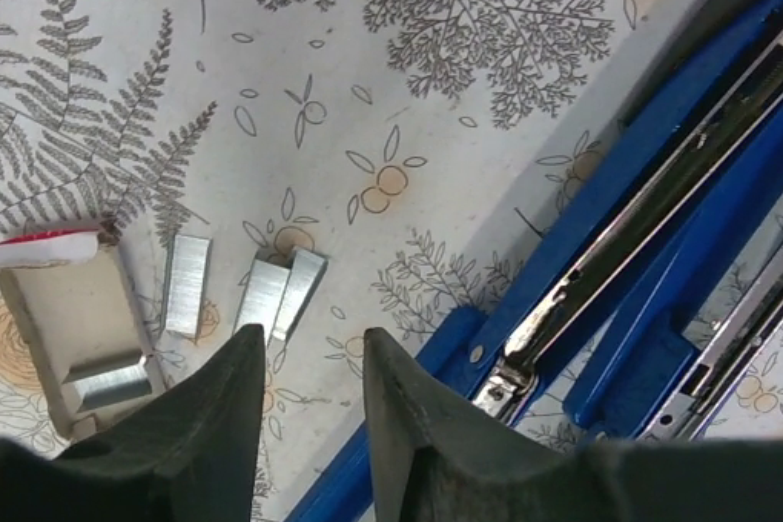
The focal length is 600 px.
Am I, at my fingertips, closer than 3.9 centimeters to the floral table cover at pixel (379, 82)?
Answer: no
